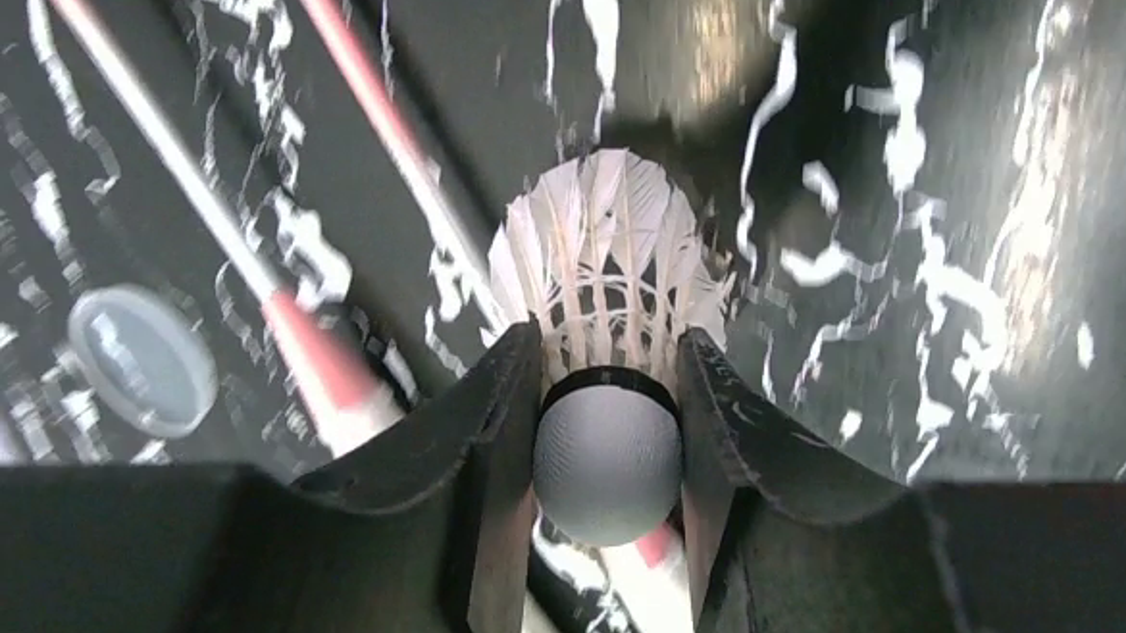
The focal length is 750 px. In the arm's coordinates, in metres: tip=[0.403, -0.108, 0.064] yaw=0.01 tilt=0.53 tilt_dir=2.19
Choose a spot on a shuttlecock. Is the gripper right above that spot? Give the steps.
Shuttlecock: pixel (597, 256)
Going straight down, the gripper lands at: (676, 236)
Gap right in the picture: about -0.004 m
Gap up in the picture: about 0.016 m (as if seen from straight overhead; perspective puts the point's pixel below the landing spot)
Picture right, in the arm's axes = (cos(yaw), sin(yaw)) = (cos(0.01), sin(0.01)) = (1.000, 0.010)
Picture up, in the arm's axes = (-sin(yaw), cos(yaw)) = (-0.010, 1.000)
Move = gap right * picture right + gap up * picture up = -0.004 * (1.000, 0.010) + 0.016 * (-0.010, 1.000) = (-0.004, 0.016) m
New position = tip + move = (0.403, -0.108) + (-0.004, 0.016) = (0.399, -0.092) m
Length of the move = sqrt((-0.004)^2 + 0.016^2) = 0.016 m
Lined up (within 0.02 m)? 0.016 < 0.02, so yes
